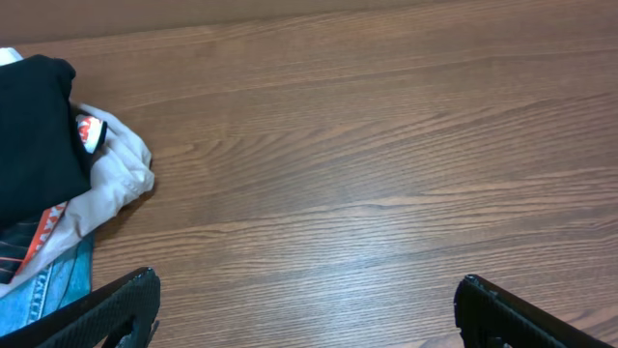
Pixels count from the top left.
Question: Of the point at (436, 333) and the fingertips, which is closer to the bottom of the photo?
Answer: the point at (436, 333)

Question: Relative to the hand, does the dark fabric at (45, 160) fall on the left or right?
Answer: left

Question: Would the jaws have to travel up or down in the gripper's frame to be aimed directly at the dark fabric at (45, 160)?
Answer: down

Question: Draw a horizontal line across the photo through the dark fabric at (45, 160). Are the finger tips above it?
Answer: no

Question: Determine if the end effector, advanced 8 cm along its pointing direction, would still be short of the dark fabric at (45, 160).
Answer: yes

